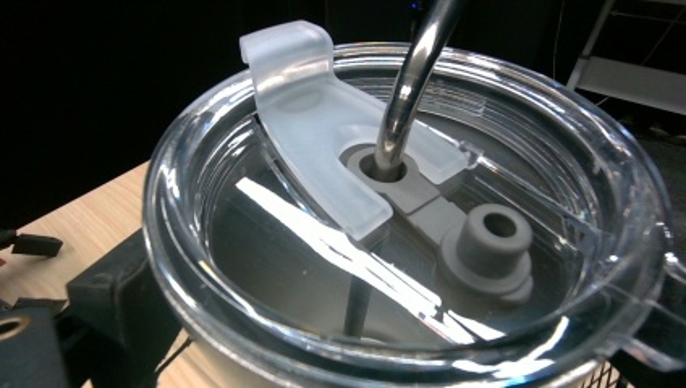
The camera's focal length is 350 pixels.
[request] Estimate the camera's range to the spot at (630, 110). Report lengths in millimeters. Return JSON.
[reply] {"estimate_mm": 1735}
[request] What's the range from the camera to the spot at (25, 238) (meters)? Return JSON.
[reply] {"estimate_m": 0.400}
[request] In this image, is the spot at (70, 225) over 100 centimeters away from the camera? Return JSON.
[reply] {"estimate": false}
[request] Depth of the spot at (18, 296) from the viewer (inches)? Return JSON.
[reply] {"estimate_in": 15.1}
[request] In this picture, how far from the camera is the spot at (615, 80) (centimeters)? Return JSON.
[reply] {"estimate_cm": 152.1}
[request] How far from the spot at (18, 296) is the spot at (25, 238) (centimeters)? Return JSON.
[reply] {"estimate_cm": 6.4}
